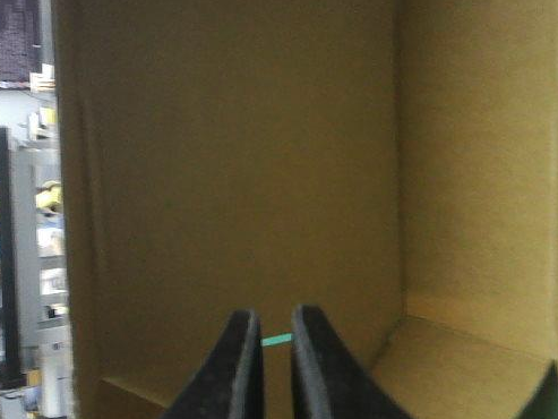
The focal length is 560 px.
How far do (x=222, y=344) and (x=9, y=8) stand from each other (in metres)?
5.721

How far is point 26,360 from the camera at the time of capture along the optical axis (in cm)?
188.8

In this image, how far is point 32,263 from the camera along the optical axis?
1816 millimetres

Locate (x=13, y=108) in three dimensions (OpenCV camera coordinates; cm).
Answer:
(-242.4, -92.6, 508.6)

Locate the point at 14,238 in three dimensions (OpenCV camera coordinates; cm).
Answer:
(-83.4, 9.1, 176.1)

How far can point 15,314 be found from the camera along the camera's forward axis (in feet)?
5.948

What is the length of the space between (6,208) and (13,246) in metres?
0.125

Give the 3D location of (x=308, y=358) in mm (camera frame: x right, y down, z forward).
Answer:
(5, 25, 94)

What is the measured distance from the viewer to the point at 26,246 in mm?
1793

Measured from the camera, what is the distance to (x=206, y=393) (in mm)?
84

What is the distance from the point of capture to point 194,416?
0.256 feet

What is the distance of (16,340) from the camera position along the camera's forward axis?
183.2 cm

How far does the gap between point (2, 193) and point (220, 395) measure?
6.001 ft

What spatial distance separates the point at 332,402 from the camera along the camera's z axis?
8.0 cm

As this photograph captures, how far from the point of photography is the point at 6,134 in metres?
1.697

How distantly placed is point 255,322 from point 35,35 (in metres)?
5.705
